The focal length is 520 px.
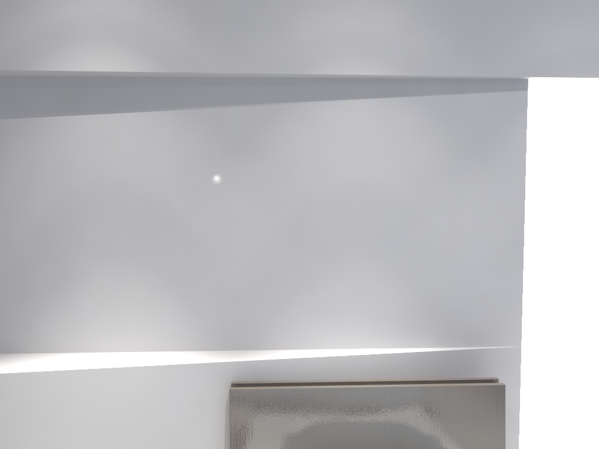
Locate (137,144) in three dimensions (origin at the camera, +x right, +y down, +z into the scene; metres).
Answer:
(-0.64, -0.32, 2.05)

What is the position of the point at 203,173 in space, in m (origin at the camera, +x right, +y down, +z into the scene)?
(-0.38, -0.20, 2.07)

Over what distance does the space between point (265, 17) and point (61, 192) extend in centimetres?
105

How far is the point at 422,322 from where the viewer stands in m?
2.14

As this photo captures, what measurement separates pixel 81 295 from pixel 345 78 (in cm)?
137

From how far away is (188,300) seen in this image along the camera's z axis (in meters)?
2.10

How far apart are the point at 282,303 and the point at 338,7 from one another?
118cm

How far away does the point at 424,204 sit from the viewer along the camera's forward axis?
2110 mm

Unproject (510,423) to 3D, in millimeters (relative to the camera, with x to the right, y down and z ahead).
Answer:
(888, 836, 2178)

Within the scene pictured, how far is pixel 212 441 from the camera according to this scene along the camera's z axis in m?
1.99

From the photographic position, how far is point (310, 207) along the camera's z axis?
209 cm

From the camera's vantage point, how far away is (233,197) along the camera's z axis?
2080 mm

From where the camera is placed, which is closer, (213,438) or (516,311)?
(213,438)

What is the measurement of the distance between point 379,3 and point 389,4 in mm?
37

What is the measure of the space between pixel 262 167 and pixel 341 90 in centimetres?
44

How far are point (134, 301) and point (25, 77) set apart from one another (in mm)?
973

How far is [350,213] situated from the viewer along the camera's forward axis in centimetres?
210

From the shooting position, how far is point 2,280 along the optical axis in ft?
6.78

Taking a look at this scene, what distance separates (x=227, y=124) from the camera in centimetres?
206
